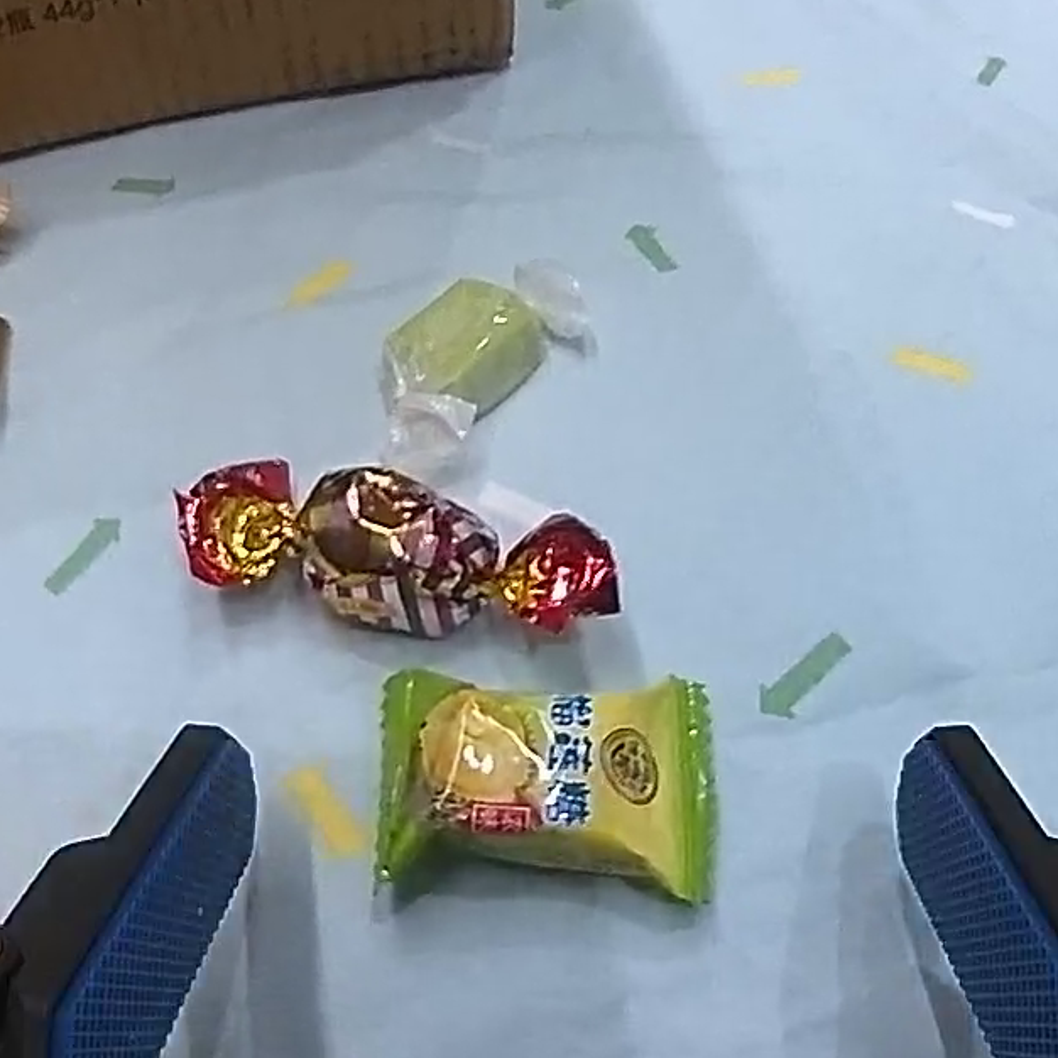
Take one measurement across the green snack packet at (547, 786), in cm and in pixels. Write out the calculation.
Actual size ≈ 4.2 cm
Opposite edges: (381, 781), (714, 792)
Apparent size = √((714 − 381)² + (792 − 781)²) = 333 px
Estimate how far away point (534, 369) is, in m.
0.174
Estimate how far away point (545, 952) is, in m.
0.117
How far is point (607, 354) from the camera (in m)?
0.177
